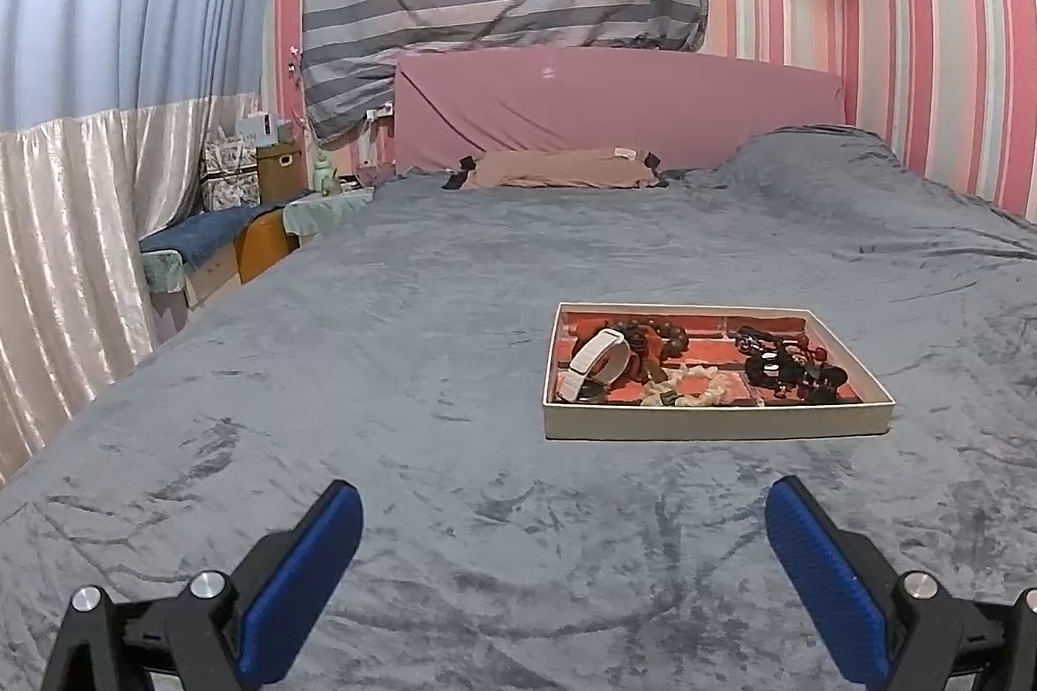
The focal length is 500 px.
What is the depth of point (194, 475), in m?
0.339
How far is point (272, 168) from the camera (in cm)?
187.2
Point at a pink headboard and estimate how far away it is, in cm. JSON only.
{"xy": [617, 108], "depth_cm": 189.8}
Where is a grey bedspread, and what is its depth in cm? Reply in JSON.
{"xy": [431, 371], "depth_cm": 52.8}
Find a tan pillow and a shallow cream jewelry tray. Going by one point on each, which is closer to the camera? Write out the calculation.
Tan pillow: at (561, 168), depth ≈ 179.6 cm
Shallow cream jewelry tray: at (714, 425), depth ≈ 40.5 cm
Comparison: 40.5 < 179.6
Answer: shallow cream jewelry tray
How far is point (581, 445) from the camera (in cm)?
41.2
